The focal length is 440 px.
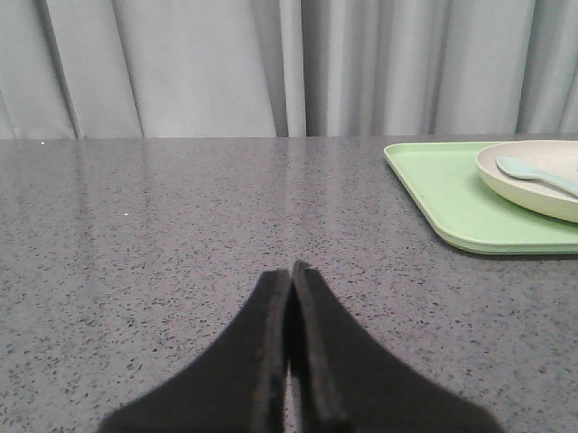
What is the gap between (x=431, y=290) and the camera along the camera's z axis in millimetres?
279

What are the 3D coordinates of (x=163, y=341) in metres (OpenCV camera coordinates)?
(-0.068, 0.078, 0.239)

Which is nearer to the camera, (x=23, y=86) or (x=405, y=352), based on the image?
(x=405, y=352)

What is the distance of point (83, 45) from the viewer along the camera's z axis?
1.933 feet

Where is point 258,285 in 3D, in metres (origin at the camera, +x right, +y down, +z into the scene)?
(-0.008, 0.022, 0.109)

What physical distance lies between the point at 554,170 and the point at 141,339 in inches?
17.35

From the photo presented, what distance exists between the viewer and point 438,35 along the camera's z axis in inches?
24.57

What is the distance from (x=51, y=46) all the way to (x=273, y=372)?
0.658 metres

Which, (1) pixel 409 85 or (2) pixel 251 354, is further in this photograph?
(1) pixel 409 85

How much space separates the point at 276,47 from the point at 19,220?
0.385m

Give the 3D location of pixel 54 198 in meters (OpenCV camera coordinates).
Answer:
(-0.230, 0.002, 0.437)

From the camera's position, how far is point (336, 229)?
36.1 cm

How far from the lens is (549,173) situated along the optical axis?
1.523 ft

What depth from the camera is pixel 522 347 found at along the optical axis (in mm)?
230

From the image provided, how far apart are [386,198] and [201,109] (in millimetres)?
328

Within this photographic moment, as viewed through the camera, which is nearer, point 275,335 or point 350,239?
point 275,335

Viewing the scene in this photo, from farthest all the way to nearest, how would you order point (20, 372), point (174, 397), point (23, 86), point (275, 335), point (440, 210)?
point (23, 86) > point (440, 210) > point (20, 372) > point (275, 335) > point (174, 397)

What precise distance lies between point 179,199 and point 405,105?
14.60 inches

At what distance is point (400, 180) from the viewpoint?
17.63 inches

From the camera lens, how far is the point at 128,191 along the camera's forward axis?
45.2 centimetres

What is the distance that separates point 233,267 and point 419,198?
175 millimetres

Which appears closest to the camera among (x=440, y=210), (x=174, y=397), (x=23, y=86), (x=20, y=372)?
(x=174, y=397)

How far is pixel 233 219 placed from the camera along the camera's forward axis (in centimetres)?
38.4
